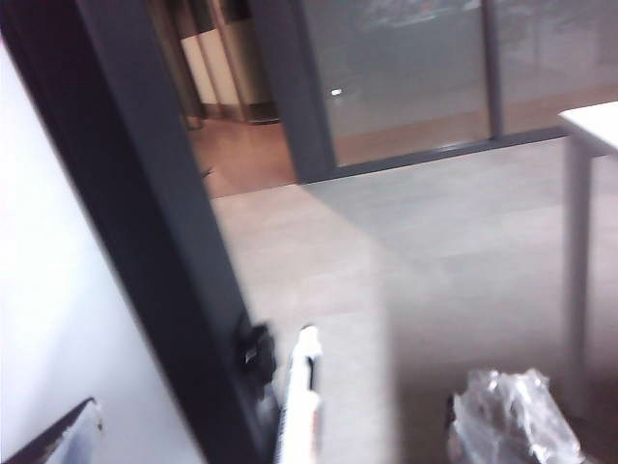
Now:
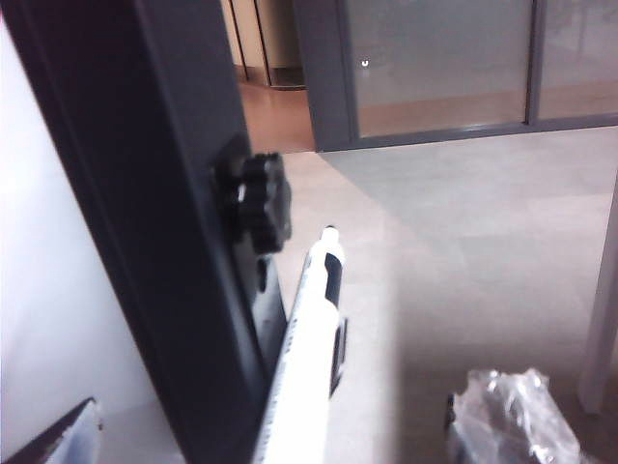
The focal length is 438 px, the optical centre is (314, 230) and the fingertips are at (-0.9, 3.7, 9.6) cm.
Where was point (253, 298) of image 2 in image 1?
[257, 405]
